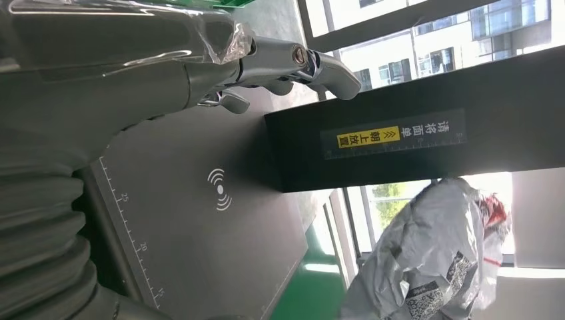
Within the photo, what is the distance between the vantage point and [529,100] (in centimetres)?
35.0

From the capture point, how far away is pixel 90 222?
23.4cm

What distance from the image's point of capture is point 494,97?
36.4cm

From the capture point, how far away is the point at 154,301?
26.1cm

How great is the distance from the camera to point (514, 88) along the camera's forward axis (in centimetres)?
35.3

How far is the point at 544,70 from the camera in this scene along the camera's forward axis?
0.339m

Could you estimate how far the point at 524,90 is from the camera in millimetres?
349
